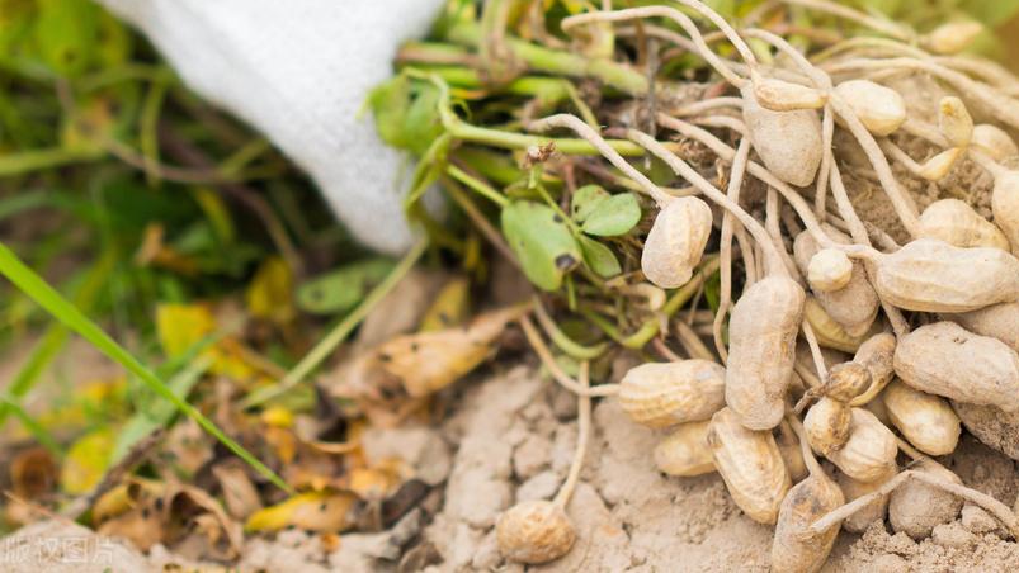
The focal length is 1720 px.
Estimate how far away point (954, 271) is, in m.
0.375
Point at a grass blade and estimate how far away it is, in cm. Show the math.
Pixel: (339, 330)
Edge pixels: (244, 407), (427, 246)
Size in the image = sqrt((427 - 244)^2 + (407 - 246)^2) = 244 px
Actual size ≈ 6.9 cm
Depth = focal length * actual size / size in the image = 1720 * 6.9 / 244 = 48.6 cm
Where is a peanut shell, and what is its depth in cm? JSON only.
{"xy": [947, 276], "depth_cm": 37.5}
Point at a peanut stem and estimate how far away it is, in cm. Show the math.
Pixel: (725, 244)
Edge pixels: (722, 360), (742, 137)
Size in the image = sqrt((742 - 722)^2 + (360 - 137)^2) = 224 px
Actual size ≈ 5.2 cm
Depth = focal length * actual size / size in the image = 1720 * 5.2 / 224 = 39.9 cm
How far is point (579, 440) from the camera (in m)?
0.425
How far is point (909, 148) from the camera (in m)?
0.414
